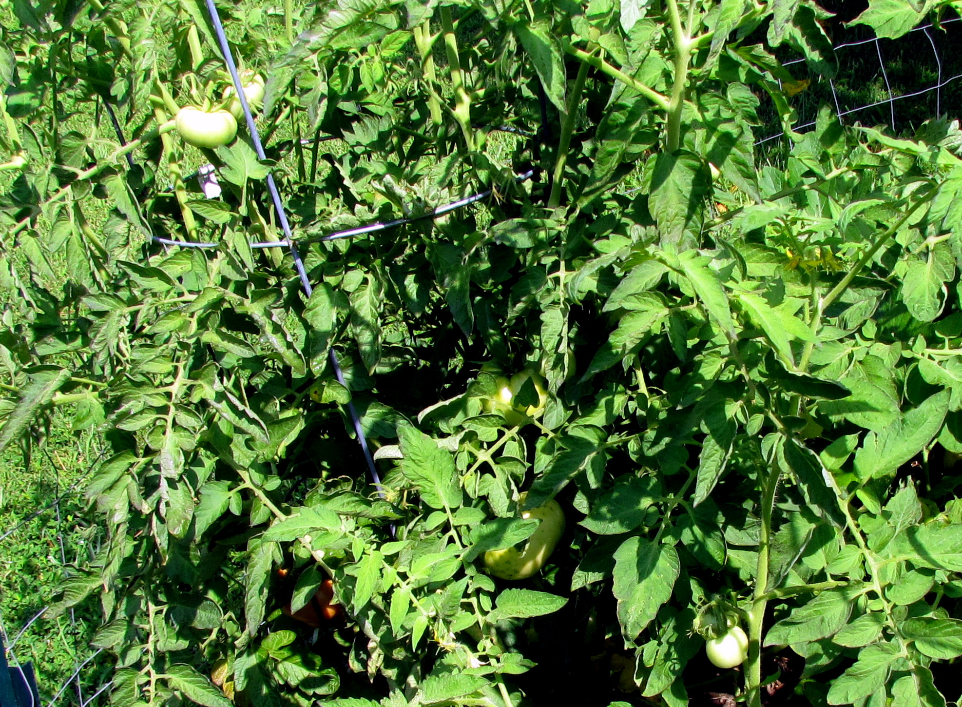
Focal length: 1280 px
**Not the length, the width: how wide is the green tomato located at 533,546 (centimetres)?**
Roughly 6.0 centimetres.

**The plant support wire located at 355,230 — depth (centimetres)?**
Estimated at 113.0 centimetres.

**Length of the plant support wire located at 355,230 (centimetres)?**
Somewhere around 34.0 centimetres.

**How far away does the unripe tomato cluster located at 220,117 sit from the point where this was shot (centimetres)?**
That's 107.7 centimetres.

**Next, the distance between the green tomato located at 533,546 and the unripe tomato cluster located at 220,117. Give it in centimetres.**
approx 47.6 centimetres

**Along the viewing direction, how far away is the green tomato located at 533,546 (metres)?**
The depth is 1.184 metres.

